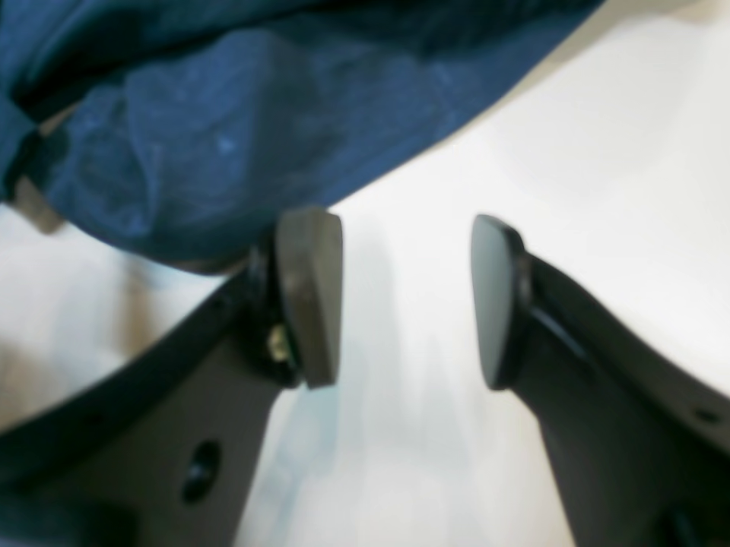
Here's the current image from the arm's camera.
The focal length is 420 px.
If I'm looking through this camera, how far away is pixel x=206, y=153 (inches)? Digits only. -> 6.8
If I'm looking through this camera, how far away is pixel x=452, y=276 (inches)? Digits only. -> 6.3
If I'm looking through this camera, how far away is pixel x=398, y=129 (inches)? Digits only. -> 6.7
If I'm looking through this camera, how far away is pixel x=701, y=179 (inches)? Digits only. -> 5.7
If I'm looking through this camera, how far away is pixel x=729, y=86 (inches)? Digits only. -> 5.8
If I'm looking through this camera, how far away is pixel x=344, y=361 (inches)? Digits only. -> 6.5
